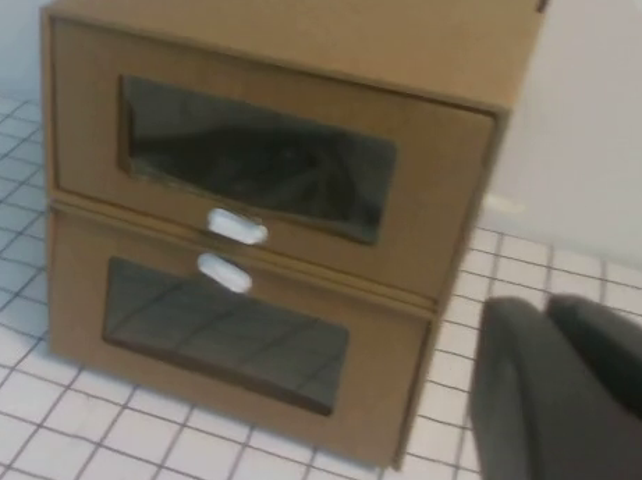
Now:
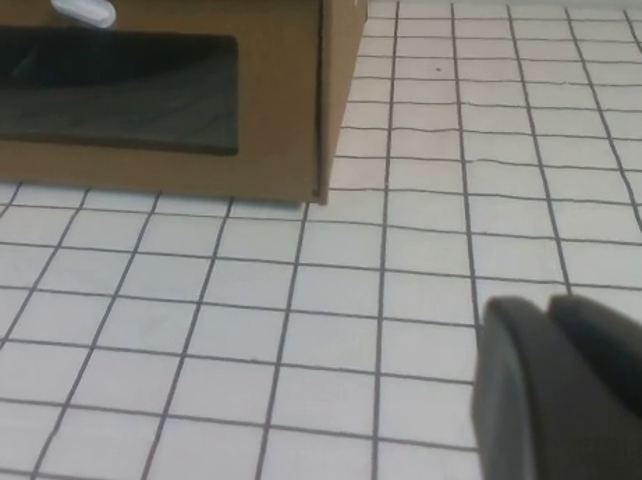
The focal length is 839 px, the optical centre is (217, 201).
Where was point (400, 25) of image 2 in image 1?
[499, 264]
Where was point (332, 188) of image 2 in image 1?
[408, 453]
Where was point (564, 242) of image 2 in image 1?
out of view
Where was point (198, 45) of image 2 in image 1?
[315, 326]
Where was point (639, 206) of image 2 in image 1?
out of view
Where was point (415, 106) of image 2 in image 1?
hidden
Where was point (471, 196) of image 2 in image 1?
out of view
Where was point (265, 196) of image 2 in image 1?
[348, 454]
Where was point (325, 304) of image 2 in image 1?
out of view
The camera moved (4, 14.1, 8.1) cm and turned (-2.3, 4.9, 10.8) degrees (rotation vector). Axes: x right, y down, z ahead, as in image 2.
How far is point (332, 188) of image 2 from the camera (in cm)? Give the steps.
Match in image 1: (408, 453)
Lens distortion: small
With the camera's turn undone = (408, 453) rotated by (2.3, -4.9, -10.8) degrees = (372, 380)
Disparity in y = 380 − 188 = 192 px
Pixels from centre = 380 − 201 = 179 px
Depth = (focal length × move down − pixels from centre × move ahead) / disparity = (839 × 14.1 − 179 × 8.1) / 192 = (11829.9 − 1449.9) / 192 = 10380 / 192 = 54.1 cm
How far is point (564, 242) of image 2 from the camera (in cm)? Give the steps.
Match in image 1: out of view, so can't triangulate
Depth ≈ 47.3 cm
